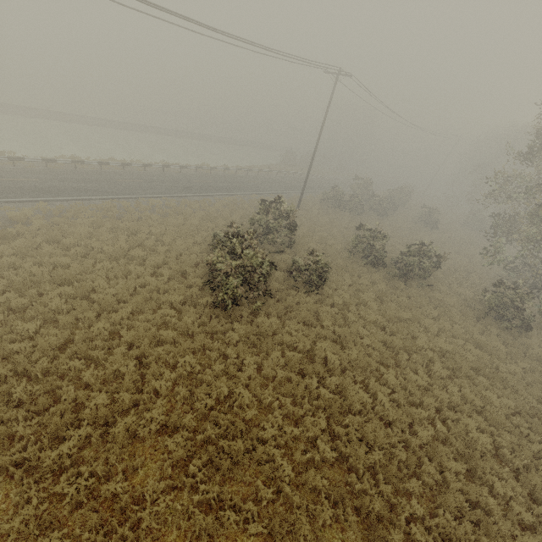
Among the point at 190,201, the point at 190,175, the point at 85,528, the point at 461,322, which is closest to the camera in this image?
the point at 85,528

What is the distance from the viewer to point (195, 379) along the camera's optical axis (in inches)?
353

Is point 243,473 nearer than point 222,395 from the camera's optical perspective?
Yes

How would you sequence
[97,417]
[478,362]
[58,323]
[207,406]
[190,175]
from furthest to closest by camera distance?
[190,175]
[478,362]
[58,323]
[207,406]
[97,417]

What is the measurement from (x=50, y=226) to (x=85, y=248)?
3.30m

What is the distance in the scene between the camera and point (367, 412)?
9.26 m

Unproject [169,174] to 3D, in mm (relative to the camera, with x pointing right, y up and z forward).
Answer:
(-10625, 10092, 28453)

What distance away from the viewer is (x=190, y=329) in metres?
10.6

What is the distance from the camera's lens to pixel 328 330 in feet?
39.6

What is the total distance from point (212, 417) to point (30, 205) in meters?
17.6

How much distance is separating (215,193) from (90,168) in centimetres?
1173

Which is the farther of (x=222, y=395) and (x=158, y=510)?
(x=222, y=395)

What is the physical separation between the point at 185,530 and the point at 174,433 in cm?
213

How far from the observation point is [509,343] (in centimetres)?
1438

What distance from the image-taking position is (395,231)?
28375 mm

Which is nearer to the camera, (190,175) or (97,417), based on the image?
(97,417)

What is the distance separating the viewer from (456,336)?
47.0 feet

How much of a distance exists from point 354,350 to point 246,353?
14.6ft

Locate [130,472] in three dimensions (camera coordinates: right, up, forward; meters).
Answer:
(-3.33, -4.78, 6.45)

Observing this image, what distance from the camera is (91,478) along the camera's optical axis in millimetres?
6234
